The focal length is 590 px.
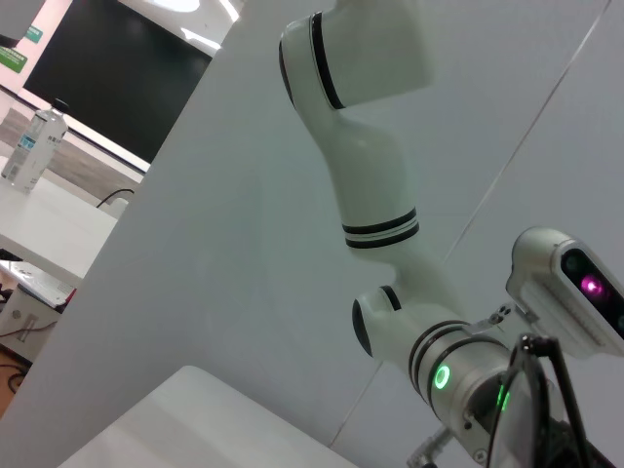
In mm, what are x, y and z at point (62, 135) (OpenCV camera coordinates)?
(-435, -172, 1013)

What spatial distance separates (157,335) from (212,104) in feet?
0.972

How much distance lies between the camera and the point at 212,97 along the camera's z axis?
725 mm

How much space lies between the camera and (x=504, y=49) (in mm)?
720

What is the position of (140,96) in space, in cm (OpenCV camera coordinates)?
(-106.2, -83.9, 355.3)

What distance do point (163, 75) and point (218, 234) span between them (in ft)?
10.081

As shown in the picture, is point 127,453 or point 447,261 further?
point 447,261

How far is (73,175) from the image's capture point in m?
3.706

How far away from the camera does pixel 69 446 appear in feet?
2.520

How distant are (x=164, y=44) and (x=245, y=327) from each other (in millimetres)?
3172

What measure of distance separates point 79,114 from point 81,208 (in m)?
2.757

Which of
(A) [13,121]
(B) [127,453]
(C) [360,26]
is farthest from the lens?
(A) [13,121]

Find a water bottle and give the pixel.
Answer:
(28,145)

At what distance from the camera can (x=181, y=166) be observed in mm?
731

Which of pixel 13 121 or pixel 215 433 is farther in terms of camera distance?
pixel 13 121

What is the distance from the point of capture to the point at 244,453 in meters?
0.595

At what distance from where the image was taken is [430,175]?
2.372ft

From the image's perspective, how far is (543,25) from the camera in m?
0.720
